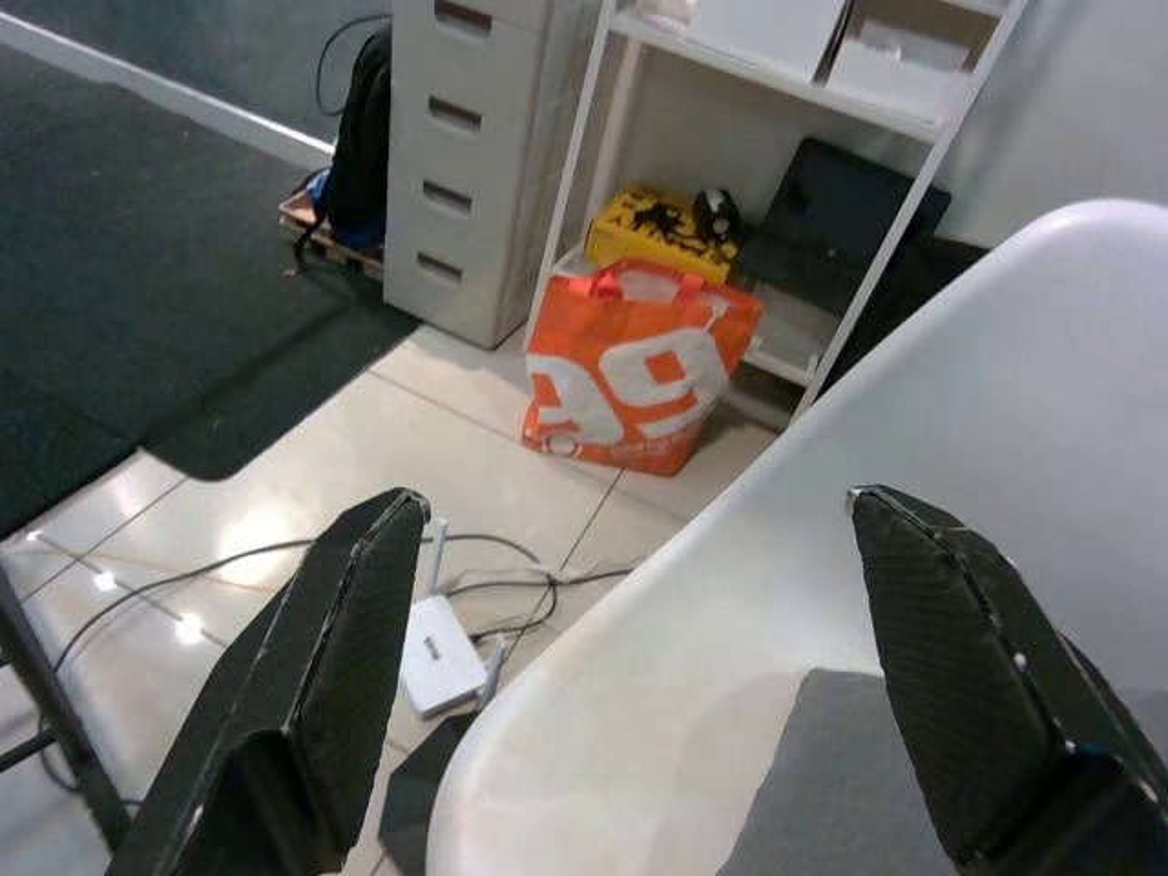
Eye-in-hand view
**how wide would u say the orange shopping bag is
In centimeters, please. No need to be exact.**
Approx. 29 cm

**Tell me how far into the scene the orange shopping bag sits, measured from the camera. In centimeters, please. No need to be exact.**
Approx. 106 cm

